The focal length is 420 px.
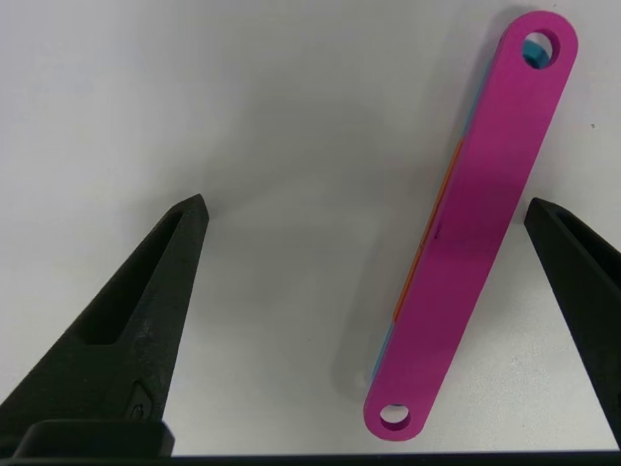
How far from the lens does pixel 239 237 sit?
0.13 m

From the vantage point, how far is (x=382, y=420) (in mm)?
135

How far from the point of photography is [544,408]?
13.9 cm

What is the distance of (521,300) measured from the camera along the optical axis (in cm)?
13.1

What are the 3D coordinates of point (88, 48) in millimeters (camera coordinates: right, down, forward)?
(-64, -53, 124)

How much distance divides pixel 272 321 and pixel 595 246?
95 mm

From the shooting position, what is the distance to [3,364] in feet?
0.49

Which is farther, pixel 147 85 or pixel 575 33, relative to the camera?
pixel 147 85

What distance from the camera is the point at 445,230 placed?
0.12 meters

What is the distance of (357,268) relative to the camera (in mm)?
133

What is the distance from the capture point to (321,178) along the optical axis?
12.7 cm

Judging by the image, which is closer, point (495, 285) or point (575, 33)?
point (575, 33)

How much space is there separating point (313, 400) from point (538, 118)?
4.47 inches

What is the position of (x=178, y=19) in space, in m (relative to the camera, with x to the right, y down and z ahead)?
(-0.038, -0.061, 0.121)

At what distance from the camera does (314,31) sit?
118 millimetres

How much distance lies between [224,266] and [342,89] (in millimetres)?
66

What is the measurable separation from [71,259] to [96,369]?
80 millimetres

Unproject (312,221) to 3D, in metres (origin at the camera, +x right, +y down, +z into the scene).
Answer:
(0.001, -0.004, 0.130)

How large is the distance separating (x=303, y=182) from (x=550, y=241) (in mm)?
71

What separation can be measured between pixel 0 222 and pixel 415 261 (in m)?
0.13

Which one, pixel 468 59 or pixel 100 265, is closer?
pixel 468 59
